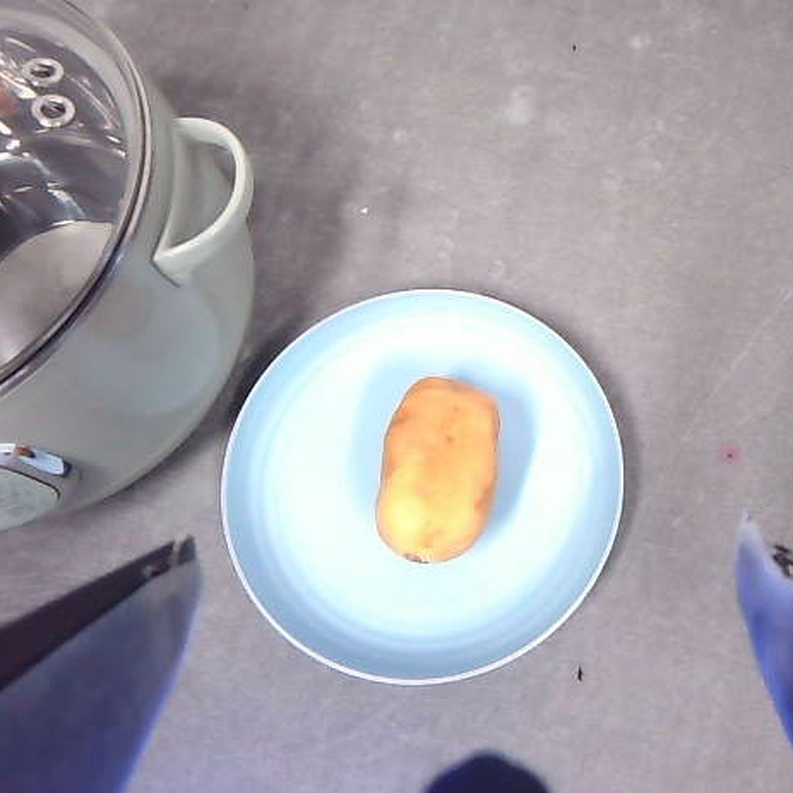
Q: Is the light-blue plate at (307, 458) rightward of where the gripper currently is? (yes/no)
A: No
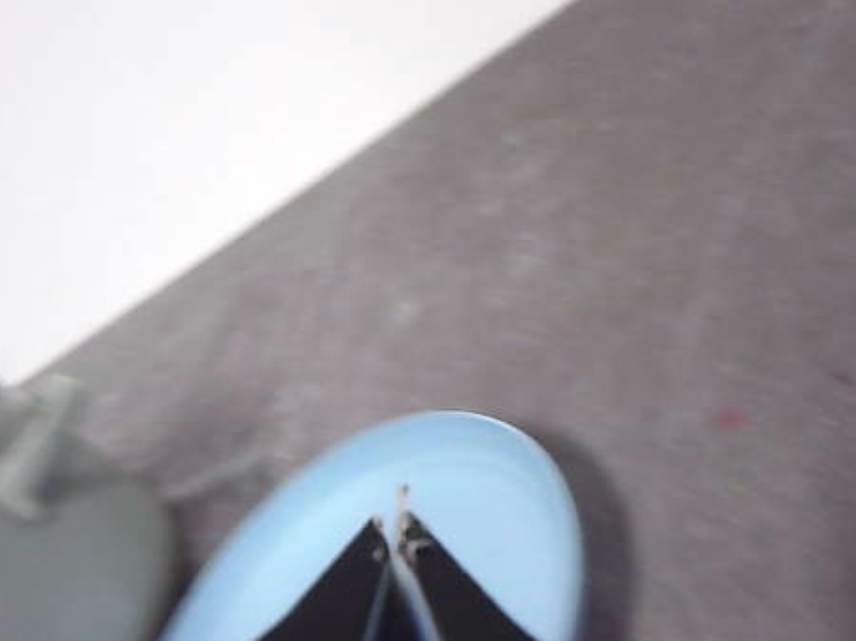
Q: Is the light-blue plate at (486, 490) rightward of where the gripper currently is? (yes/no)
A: Yes
